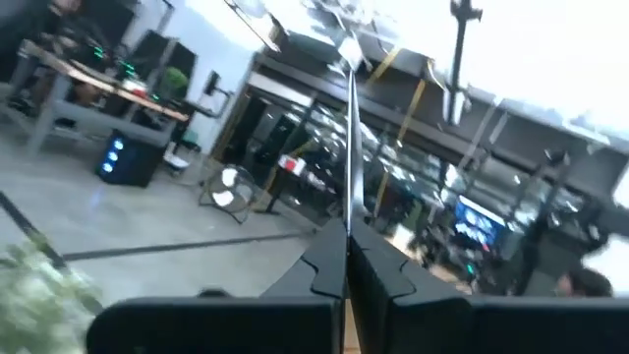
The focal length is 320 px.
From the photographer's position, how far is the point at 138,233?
9.138ft

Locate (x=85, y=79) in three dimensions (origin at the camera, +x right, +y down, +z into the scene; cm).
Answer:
(-220.8, -95.8, 299.7)

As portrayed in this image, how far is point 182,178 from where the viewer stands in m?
4.734

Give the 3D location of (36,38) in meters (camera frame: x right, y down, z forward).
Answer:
(-2.931, -1.475, 3.299)

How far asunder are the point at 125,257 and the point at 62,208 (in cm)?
74.1

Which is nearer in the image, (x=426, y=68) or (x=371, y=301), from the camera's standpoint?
(x=371, y=301)

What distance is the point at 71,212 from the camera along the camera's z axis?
257.5 centimetres

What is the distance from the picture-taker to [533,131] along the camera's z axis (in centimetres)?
330.3

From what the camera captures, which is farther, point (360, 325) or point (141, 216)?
point (141, 216)

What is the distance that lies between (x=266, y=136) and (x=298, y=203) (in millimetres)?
1135

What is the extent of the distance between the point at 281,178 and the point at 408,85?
7.172 ft

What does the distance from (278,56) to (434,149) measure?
286.5 centimetres

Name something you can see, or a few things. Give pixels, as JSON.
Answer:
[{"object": "silver blade", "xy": [350, 147]}]

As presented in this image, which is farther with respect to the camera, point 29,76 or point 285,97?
point 285,97

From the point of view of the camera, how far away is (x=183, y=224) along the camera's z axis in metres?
3.380

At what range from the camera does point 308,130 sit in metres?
4.643

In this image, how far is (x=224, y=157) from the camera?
16.736ft

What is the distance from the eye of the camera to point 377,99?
3.784 metres
